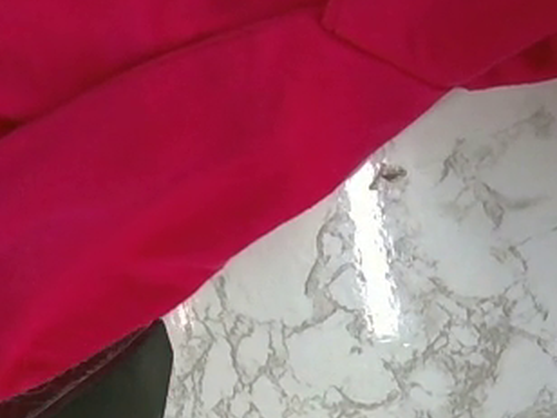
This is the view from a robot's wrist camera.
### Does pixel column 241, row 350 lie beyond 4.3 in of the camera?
yes

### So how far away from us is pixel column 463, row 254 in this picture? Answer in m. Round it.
Around 0.22 m.

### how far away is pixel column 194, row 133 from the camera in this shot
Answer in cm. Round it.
I'd estimate 20 cm.

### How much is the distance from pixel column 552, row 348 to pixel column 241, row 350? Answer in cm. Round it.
Best guess: 11 cm.

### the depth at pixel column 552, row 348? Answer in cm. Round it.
I'd estimate 21 cm.

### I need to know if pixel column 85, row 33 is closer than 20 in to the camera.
yes

